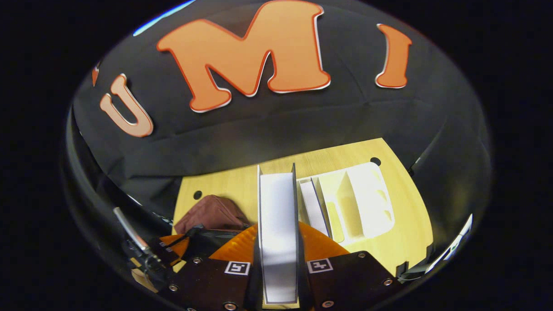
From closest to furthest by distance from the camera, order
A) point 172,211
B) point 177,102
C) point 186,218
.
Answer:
point 177,102, point 186,218, point 172,211

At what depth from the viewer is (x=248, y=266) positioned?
0.060 m

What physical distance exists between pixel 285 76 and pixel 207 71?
18.1 centimetres

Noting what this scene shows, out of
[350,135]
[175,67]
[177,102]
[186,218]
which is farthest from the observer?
[350,135]

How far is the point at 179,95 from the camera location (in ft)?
0.961

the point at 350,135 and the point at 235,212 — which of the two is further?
the point at 350,135

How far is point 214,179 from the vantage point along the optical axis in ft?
2.229

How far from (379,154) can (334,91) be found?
0.468m

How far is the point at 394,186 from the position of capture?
1.536 feet

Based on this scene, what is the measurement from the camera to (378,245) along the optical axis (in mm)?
320

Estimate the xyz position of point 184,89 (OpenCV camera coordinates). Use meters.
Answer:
(-0.225, -0.190, 0.282)

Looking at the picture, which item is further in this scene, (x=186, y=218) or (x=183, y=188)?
(x=183, y=188)

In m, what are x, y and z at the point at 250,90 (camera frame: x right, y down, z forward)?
(-0.062, -0.182, 0.328)

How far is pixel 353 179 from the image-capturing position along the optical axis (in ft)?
1.192

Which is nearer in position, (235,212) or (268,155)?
(235,212)

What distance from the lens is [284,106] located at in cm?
39.2

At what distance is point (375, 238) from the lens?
1.126 feet

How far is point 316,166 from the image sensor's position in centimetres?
63.2

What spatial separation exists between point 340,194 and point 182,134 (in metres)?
0.590

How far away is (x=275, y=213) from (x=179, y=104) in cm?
39.5

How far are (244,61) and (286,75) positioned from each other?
10.5 centimetres

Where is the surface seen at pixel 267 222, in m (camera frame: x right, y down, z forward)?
(-0.007, 0.065, 0.117)

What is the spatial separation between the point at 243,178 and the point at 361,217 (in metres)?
0.517
